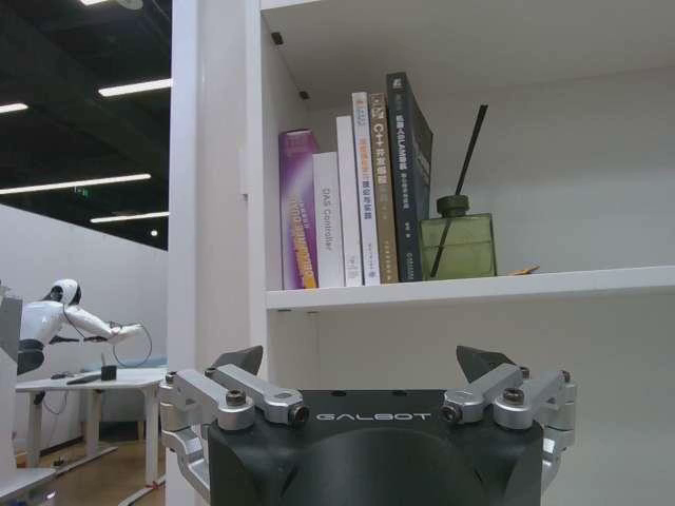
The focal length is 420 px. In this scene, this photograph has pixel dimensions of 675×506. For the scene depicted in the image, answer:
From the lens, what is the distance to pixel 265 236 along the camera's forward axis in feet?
1.453

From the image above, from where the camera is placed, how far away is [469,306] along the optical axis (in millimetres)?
618

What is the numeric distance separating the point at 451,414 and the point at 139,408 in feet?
14.434

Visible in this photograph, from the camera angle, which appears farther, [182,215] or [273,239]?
[182,215]

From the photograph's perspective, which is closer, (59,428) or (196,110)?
(196,110)

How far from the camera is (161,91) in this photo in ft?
15.804

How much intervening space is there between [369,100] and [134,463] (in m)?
3.621

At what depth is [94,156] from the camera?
6014mm

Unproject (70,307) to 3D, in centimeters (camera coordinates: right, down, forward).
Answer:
(-163.3, 30.7, 252.2)

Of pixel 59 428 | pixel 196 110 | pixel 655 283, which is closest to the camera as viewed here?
pixel 655 283

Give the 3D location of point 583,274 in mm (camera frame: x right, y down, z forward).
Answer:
(230, 16, 382)

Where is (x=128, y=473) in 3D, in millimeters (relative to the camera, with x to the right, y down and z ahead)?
(-1517, 1578, 2989)

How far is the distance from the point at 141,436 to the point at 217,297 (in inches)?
148.09

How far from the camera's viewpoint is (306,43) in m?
0.539

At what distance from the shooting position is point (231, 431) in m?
0.121

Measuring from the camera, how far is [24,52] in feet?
11.921

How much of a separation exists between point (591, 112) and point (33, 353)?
2761 mm

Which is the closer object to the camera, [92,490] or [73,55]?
[92,490]

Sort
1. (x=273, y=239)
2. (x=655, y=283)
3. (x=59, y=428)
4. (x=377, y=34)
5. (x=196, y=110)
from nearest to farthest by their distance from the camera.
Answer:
1. (x=655, y=283)
2. (x=273, y=239)
3. (x=377, y=34)
4. (x=196, y=110)
5. (x=59, y=428)

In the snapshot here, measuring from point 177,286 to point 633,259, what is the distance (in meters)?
0.709

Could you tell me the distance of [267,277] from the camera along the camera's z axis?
1.433 ft

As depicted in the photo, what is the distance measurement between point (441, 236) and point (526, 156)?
0.240m

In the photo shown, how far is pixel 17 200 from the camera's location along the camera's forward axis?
625.9cm
